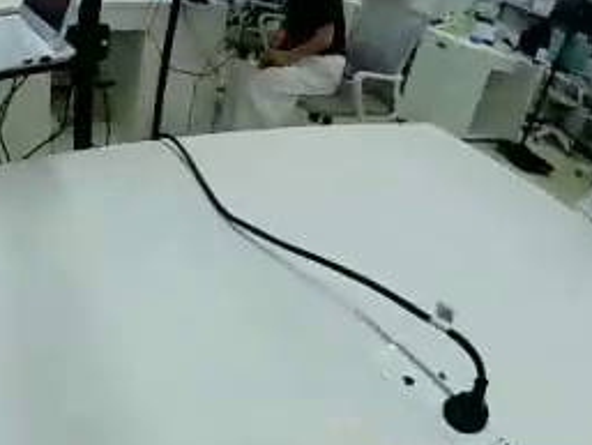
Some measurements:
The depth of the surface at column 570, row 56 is 10 feet.
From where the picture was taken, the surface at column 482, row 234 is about 2 feet away.
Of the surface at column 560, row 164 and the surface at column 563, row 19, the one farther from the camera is the surface at column 560, row 164.
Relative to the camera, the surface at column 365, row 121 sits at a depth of 7 feet.
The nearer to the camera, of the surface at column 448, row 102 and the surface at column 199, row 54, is the surface at column 199, row 54.
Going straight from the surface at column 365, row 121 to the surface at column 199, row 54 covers 3 feet.
